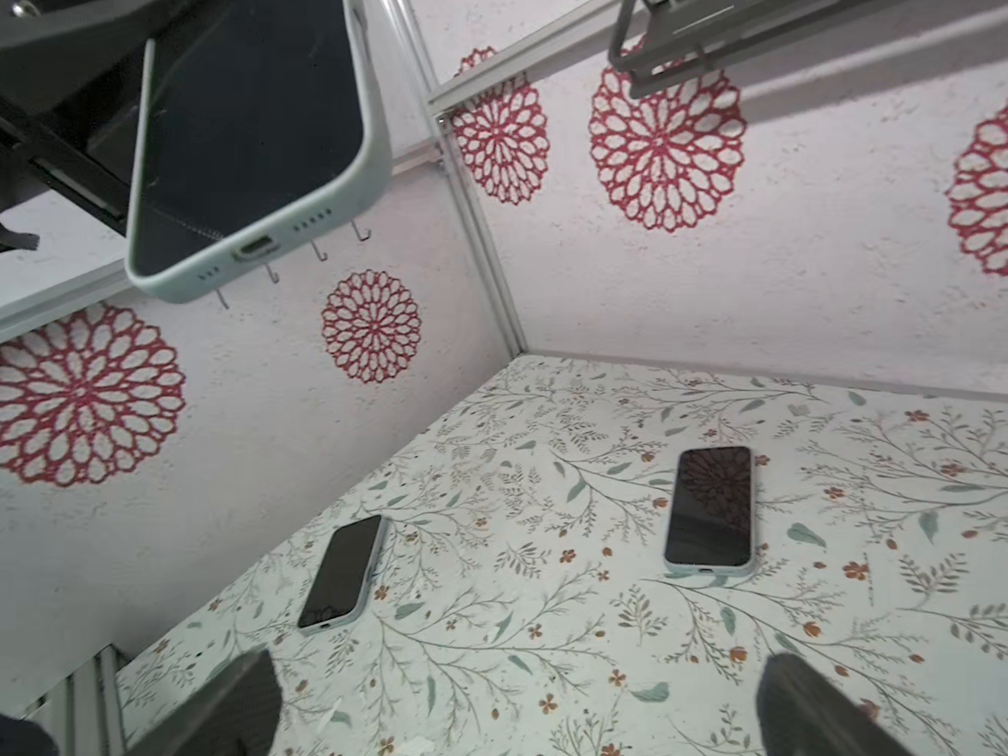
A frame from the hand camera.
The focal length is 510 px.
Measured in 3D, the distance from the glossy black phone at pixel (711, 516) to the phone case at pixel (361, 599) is 36 cm.
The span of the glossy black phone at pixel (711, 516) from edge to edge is 7 cm.
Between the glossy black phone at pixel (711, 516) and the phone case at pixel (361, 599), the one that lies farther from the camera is the phone case.
